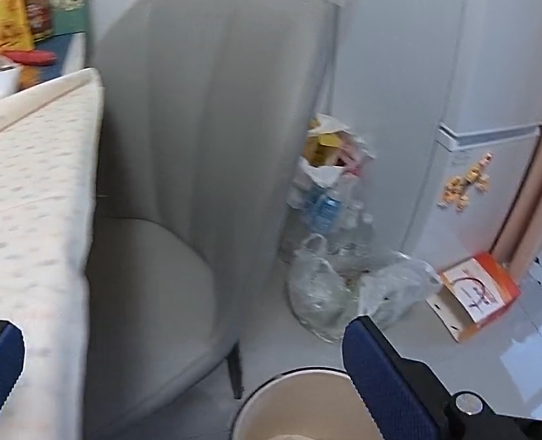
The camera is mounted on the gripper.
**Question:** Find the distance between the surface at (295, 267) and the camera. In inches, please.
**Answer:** 42.3

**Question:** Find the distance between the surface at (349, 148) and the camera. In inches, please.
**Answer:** 47.9

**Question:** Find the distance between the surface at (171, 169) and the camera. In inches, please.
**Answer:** 27.8

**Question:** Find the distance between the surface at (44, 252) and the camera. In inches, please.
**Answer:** 11.8

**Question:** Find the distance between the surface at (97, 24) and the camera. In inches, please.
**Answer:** 36.1

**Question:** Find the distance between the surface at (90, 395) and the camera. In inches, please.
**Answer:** 19.5

